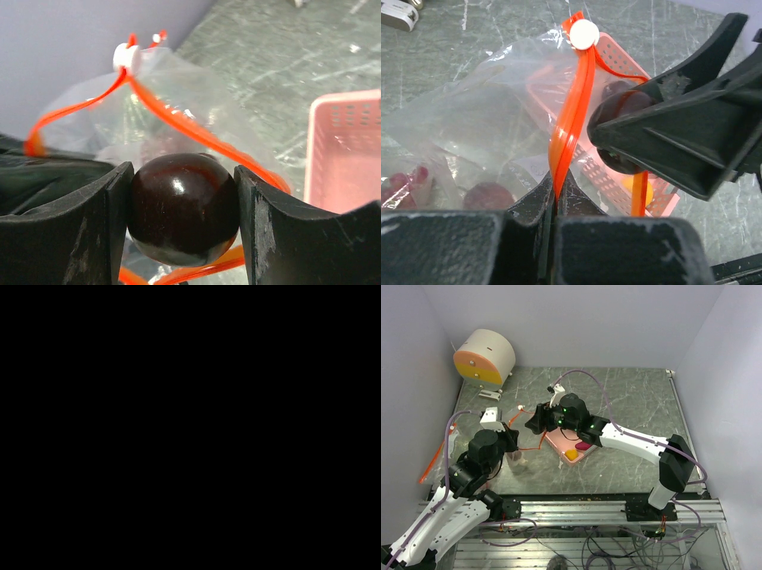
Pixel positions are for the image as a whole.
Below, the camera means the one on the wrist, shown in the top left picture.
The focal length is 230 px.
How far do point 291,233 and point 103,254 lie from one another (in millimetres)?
73

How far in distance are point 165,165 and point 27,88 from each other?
1.592 feet

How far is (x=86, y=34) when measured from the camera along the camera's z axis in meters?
0.462

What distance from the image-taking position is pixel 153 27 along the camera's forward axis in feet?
1.721

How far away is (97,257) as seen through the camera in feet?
0.286

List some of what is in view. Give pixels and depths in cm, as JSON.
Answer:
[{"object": "dark grape", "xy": [179, 199], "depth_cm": 11.2}, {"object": "basket", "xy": [345, 149], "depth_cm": 30.6}]

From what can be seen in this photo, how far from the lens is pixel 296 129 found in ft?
1.148

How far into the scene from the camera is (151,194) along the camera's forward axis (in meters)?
0.115

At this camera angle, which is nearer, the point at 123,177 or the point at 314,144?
the point at 123,177

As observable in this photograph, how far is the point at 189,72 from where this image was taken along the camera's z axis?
1.657 ft

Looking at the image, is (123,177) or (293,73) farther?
(293,73)

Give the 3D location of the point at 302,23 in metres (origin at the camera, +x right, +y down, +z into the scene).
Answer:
(0.185, -0.201, 0.398)

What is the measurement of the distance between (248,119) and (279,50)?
5.34 inches

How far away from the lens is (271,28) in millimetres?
429

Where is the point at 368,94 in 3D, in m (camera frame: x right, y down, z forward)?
(0.180, -0.049, 0.240)

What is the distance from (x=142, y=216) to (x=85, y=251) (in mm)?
39

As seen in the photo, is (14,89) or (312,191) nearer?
(312,191)

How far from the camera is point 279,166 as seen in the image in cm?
34.7
